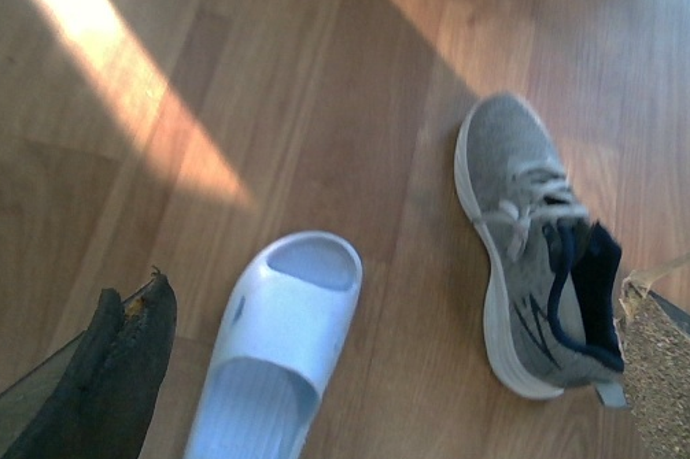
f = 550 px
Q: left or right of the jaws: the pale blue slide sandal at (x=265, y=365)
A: Left.
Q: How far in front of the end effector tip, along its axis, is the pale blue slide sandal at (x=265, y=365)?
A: 0.233 m.
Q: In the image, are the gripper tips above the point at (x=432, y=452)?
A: Yes.
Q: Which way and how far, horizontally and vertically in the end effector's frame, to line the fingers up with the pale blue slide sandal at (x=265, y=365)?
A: Left: 0.072 m, then down: 0.284 m.
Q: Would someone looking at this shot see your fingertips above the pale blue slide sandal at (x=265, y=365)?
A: Yes.
